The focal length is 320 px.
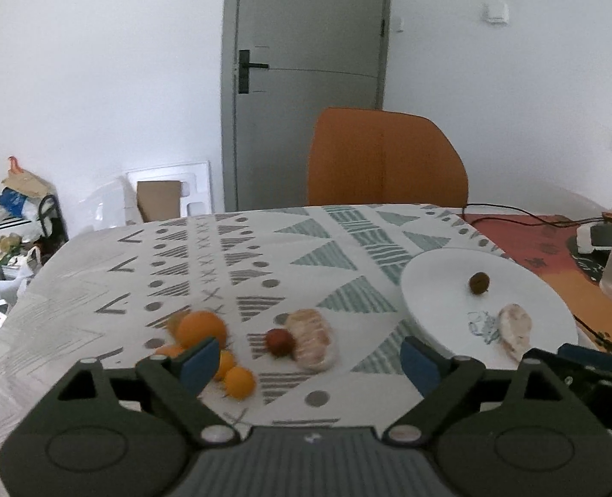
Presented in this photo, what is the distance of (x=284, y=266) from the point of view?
0.375 metres

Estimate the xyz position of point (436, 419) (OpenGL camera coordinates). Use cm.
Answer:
(3.0, -3.9, -6.1)

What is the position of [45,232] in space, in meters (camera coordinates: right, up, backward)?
(-1.373, 0.109, -1.264)

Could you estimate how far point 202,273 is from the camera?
354mm

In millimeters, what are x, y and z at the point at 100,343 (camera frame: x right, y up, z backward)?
(-195, -87, -247)

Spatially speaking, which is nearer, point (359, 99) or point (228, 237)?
point (228, 237)

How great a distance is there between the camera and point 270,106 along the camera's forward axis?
5.001ft

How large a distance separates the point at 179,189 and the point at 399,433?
5.492 feet

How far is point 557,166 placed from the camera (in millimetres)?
701

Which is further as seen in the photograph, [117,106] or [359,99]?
[359,99]

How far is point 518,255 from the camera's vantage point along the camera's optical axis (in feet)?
1.475

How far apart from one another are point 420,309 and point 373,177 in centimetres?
57.7

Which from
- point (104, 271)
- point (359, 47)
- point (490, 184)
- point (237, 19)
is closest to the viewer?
point (104, 271)

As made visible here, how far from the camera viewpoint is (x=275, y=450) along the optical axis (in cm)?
5.2

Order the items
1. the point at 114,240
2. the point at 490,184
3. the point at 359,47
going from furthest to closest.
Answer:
the point at 359,47
the point at 490,184
the point at 114,240

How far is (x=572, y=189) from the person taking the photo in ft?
2.171

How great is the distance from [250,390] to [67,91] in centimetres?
178.3

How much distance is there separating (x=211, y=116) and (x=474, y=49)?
1.246 m

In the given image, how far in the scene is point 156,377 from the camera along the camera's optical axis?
0.080 m

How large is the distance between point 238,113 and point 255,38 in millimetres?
411

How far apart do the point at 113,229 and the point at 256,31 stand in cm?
135.3

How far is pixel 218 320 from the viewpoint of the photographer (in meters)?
0.252

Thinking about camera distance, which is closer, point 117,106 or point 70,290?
point 70,290
